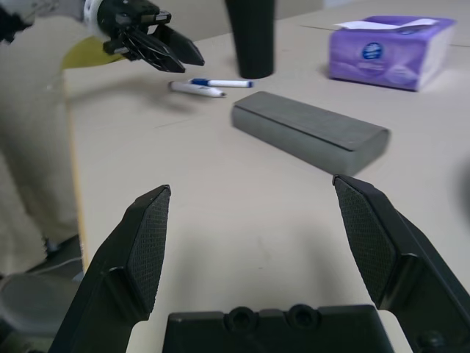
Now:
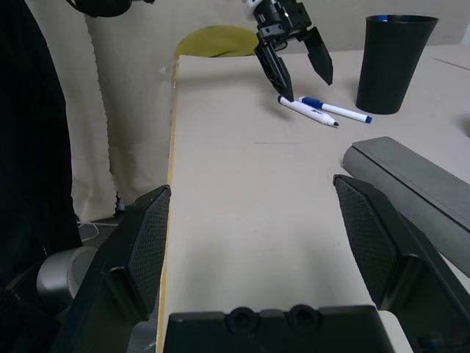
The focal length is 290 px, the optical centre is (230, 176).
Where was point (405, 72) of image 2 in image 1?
[268, 37]
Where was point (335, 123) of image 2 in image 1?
[223, 94]
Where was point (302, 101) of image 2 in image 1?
[191, 82]
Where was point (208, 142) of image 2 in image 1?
[108, 140]
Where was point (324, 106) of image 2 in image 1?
[211, 82]
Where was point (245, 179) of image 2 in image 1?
[149, 160]
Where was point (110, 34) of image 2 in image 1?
out of view
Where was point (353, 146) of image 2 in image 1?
[237, 106]
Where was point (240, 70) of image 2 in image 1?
[130, 71]
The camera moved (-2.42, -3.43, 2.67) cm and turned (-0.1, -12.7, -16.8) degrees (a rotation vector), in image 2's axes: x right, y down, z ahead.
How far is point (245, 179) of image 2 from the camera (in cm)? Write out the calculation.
Match in image 1: (149, 160)
Lens distortion: small
Without the rotation = (149, 160) rotated by (0.1, 12.7, 16.8) degrees = (222, 147)
Disparity in y = 147 - 179 = -32 px
Pixels from centre = 147 - 176 = -29 px
Depth = (focal length * move down - pixels from centre * move ahead) / disparity = (290 * (-3.43) - (-29) * 2.67) / (-32) = (-994.7 - (-77.43)) / (-32) = -917.27 / (-32) = 28.7 cm
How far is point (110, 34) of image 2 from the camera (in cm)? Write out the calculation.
Match in image 1: out of view, so can't triangulate
Depth by eye: about 102.6 cm
